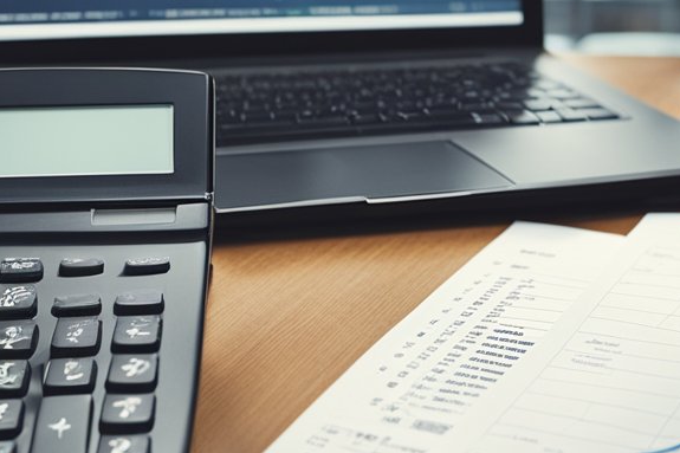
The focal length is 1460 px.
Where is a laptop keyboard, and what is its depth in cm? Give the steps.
Pixel: (393, 101)
Opposite edges: (218, 108), (615, 114)
Apparent size = √((615 − 218)² + (114 − 108)²) = 397 px
Real size ≈ 19.9 cm
Distance from the camera = focal length × real size / apparent size = 1460 × 19.9 / 397 = 73.2 cm
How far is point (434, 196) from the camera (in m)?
0.619
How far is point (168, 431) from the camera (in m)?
0.428
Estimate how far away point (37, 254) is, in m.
0.499
